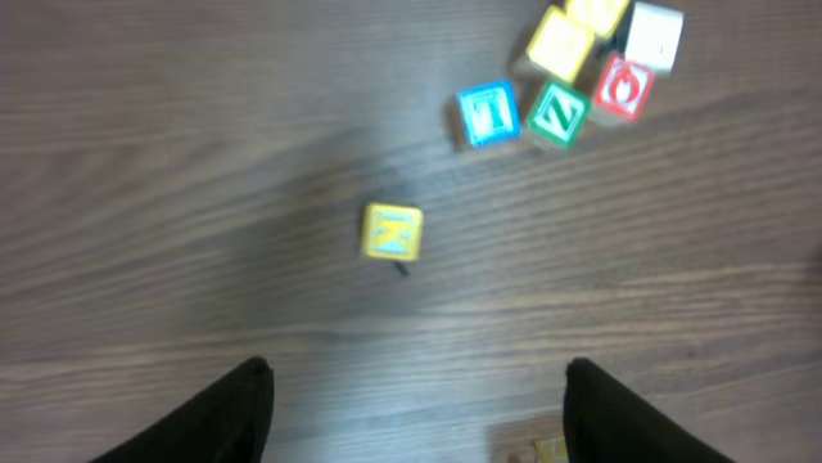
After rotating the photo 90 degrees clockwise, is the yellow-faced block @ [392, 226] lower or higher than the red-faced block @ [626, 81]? Higher.
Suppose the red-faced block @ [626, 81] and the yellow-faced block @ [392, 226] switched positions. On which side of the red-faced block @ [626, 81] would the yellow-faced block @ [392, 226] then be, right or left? Right.
